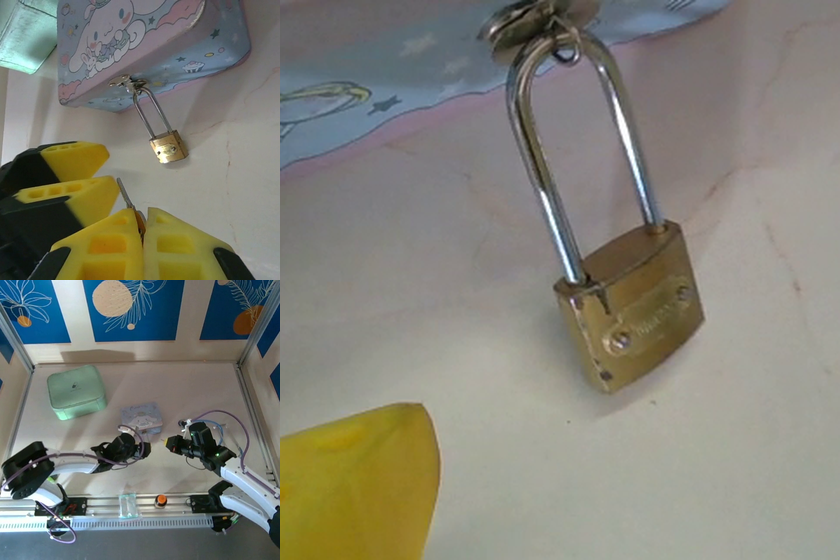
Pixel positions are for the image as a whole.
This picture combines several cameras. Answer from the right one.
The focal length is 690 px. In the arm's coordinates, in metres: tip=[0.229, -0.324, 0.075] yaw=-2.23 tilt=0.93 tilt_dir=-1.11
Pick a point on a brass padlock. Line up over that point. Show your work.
Brass padlock: pixel (630, 308)
Spot straight below the gripper: (536, 439)
Gap right in the picture ≈ 0.011 m
Gap up in the picture ≈ 0.025 m
Picture right, in the arm's axes = (cos(yaw), sin(yaw)) = (cos(-2.23), sin(-2.23)) = (-0.612, -0.790)
Picture up, in the arm's axes = (-sin(yaw), cos(yaw)) = (0.790, -0.612)
Move = gap right × picture right + gap up × picture up = 0.011 × (-0.612, -0.790) + 0.025 × (0.790, -0.612) = (0.013, -0.024) m
Goal = tip + move = (0.229, -0.324) + (0.013, -0.024) = (0.242, -0.348) m
Length of the move = √(0.013² + (-0.024)²) = 0.027 m
Already lined up (within 0.02 m)? 0.027 ≥ 0.02, so no
